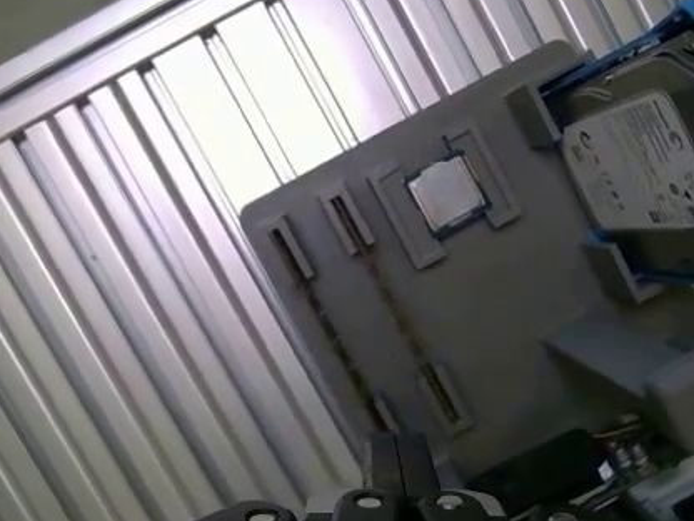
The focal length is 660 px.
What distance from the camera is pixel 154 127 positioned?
1.182 ft

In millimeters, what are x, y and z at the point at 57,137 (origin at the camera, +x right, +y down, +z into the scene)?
(-159, -67, 359)

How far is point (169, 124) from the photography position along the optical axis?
1.183 feet

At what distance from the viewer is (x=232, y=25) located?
35.8cm

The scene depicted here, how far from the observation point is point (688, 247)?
0.282 m

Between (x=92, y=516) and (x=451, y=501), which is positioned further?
(x=92, y=516)

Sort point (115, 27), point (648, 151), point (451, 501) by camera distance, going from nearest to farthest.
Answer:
point (451, 501) < point (648, 151) < point (115, 27)

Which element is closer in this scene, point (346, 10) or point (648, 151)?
point (648, 151)

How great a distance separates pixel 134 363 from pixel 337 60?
0.202m

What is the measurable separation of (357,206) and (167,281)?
4.47 inches

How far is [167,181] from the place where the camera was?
36.3cm

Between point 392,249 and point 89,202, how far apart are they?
16.9cm

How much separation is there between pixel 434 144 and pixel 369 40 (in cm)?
6.8

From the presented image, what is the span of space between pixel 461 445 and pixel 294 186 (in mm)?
171

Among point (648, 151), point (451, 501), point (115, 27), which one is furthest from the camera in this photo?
point (115, 27)

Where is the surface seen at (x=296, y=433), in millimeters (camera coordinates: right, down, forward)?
(-29, 98, 375)

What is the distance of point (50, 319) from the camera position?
14.38 inches

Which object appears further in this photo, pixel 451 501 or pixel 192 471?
pixel 192 471

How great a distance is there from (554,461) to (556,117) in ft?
0.565

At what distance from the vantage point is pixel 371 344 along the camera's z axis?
0.363 meters

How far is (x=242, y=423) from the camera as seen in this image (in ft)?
1.224

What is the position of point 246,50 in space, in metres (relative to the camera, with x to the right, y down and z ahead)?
(-0.055, -0.115, 0.359)

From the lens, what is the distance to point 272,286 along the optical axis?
369mm
